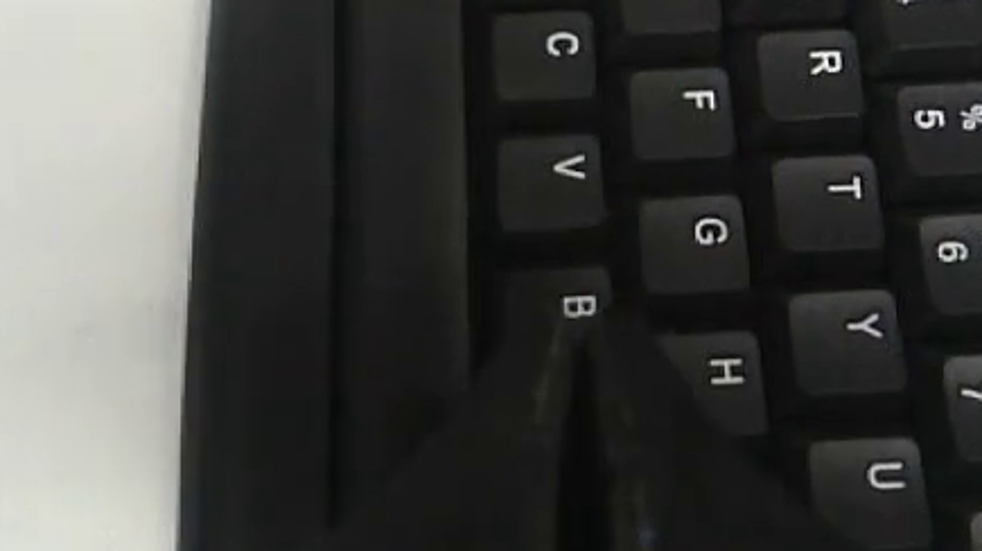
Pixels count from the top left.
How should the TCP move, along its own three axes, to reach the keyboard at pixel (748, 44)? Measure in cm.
Right by 2.5 centimetres, then up by 3.0 centimetres, then forward by 5.4 centimetres

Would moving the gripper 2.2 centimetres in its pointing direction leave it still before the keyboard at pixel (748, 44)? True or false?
True

